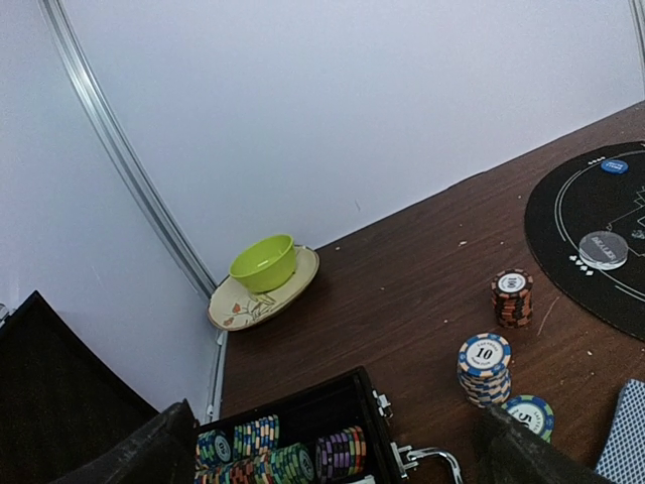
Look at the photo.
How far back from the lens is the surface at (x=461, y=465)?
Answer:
207mm
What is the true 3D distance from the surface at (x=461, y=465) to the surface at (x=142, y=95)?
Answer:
633mm
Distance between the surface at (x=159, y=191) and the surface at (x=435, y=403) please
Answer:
526mm
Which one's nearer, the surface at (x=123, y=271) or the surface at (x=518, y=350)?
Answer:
The surface at (x=518, y=350)
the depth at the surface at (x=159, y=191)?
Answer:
530mm
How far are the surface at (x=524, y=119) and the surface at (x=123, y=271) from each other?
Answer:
743mm
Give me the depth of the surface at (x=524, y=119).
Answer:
565mm
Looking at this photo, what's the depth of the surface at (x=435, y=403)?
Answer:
263mm
